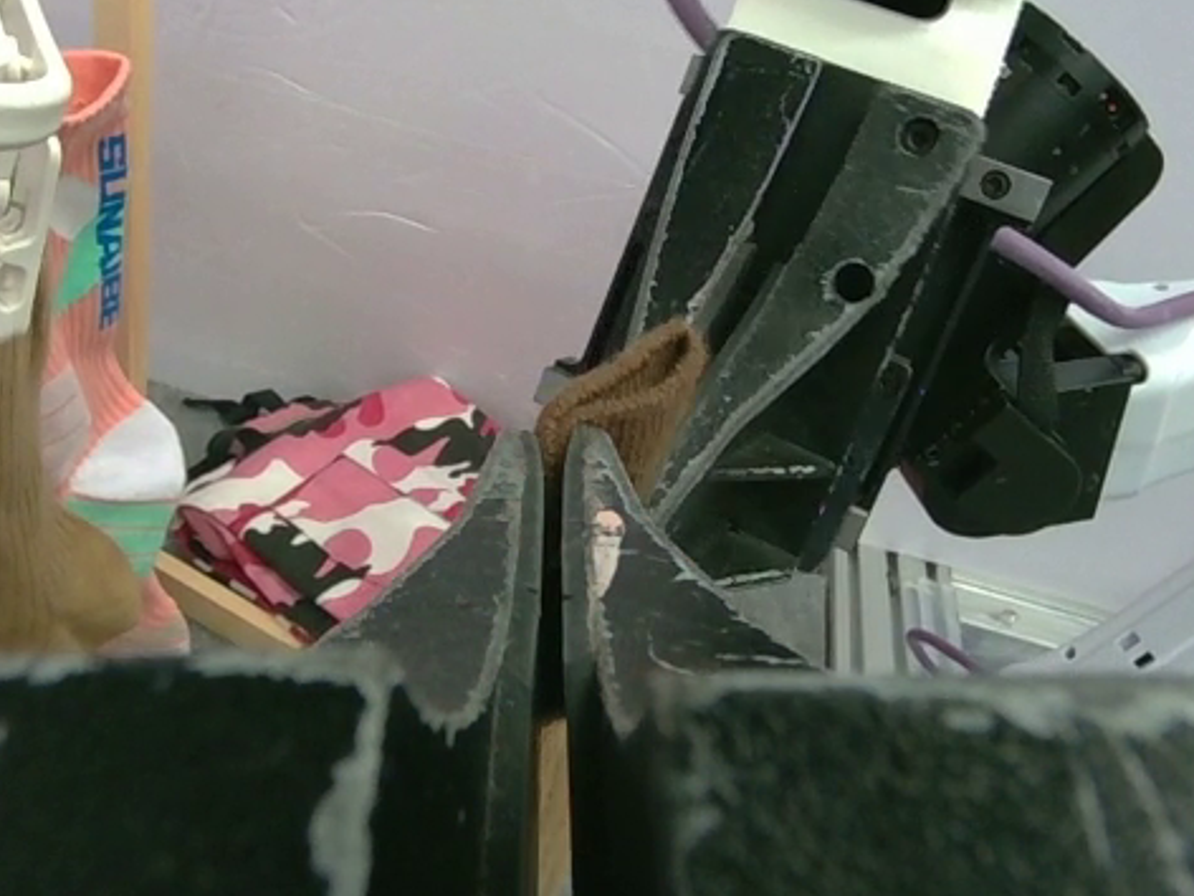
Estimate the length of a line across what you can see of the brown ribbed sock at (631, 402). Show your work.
Real size: about 1.6 cm
Endpoints: (577, 377), (678, 424)
Size in the image = sqrt((678 - 577)^2 + (424 - 377)^2) = 111 px
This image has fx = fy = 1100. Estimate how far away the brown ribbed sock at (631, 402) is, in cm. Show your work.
Depth = focal length * real size / size in the image = 1100 * 1.6 / 111 = 15.9 cm
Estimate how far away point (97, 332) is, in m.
0.46
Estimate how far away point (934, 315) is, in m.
0.23
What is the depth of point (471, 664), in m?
0.07
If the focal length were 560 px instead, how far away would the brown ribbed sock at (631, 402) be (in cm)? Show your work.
Depth = focal length * real size / size in the image = 560 * 1.6 / 111 = 8.1 cm
